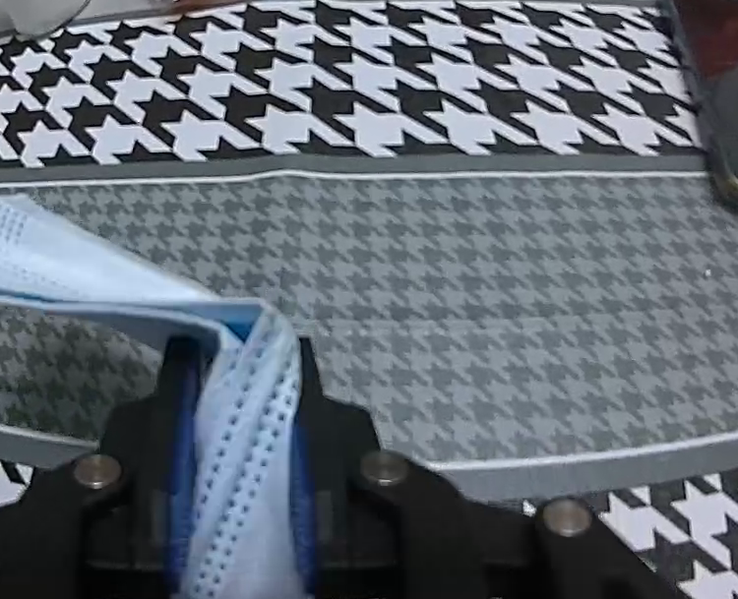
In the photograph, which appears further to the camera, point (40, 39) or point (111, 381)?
point (40, 39)

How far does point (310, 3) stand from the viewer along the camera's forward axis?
280 mm

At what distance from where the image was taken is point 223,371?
100 millimetres

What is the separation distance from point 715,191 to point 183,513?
21.9 cm

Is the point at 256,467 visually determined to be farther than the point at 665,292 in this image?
No

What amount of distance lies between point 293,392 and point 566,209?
139mm

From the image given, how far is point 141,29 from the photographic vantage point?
273 mm

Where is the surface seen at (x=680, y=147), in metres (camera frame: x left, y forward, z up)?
(-0.132, 0.221, 0.056)

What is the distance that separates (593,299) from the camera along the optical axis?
0.602 feet

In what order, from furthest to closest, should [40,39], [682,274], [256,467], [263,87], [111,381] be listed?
[40,39] → [263,87] → [682,274] → [111,381] → [256,467]

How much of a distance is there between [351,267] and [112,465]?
12.3cm

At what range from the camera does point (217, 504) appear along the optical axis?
0.290 ft

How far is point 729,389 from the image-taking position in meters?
0.164

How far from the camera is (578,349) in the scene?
174mm

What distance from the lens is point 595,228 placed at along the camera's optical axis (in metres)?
0.199

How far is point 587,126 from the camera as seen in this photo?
22.7 centimetres

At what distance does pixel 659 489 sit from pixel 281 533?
0.370ft

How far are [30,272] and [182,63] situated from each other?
6.90 inches

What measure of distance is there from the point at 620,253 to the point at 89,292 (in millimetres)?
164

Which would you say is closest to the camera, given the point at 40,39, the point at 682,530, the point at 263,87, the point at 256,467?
the point at 256,467

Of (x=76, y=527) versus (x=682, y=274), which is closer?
(x=76, y=527)

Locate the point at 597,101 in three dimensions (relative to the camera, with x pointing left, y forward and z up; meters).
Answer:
(-0.101, 0.237, 0.079)

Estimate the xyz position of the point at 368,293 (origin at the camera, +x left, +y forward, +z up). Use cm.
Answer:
(0.0, 18.6, 0.2)
